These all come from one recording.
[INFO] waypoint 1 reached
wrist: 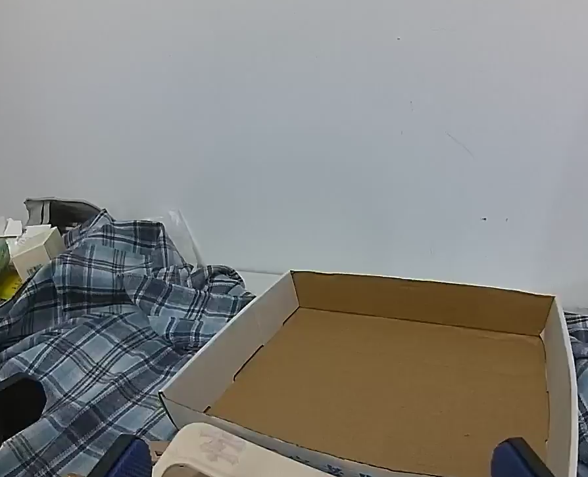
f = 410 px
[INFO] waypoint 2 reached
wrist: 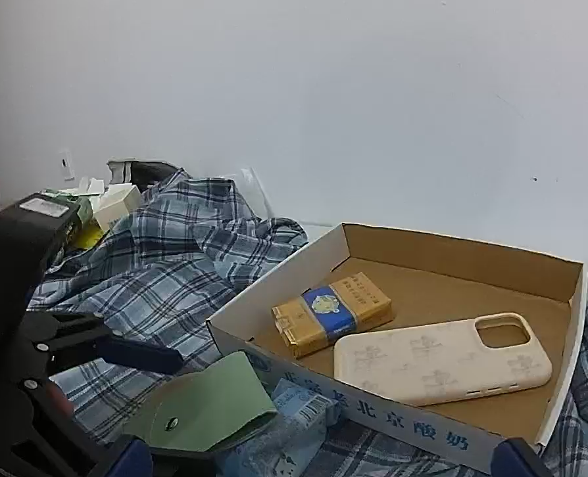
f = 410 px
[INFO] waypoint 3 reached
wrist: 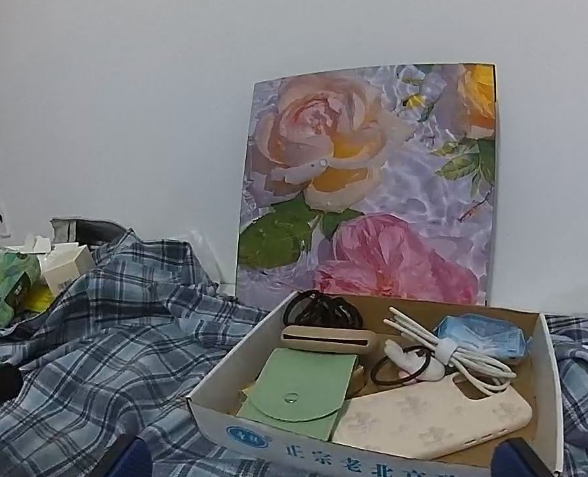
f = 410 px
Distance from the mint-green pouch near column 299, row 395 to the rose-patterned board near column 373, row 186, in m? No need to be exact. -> 0.24 m
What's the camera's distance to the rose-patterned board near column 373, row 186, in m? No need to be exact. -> 0.43 m
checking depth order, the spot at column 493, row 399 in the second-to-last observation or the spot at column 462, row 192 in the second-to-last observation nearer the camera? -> The spot at column 493, row 399 in the second-to-last observation
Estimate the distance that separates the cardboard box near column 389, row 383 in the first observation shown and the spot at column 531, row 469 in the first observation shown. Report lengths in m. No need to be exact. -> 0.20 m
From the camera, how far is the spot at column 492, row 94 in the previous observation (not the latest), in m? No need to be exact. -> 0.40 m
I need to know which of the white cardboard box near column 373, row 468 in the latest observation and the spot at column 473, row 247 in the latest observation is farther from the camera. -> The spot at column 473, row 247 in the latest observation
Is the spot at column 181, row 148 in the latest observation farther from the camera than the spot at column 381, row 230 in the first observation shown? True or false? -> True
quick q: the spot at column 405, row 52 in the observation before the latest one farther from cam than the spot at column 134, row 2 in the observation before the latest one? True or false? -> False
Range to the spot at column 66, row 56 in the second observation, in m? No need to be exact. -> 0.86 m
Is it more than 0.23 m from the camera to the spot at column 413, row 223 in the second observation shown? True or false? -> True
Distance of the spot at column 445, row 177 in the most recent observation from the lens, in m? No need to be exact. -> 0.39 m
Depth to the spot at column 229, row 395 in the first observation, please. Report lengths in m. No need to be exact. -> 0.28 m
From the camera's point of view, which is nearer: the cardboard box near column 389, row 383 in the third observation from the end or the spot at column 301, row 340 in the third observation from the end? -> The cardboard box near column 389, row 383 in the third observation from the end
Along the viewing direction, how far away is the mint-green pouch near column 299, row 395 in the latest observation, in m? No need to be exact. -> 0.27 m
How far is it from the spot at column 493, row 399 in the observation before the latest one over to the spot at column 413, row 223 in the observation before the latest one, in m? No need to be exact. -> 0.33 m
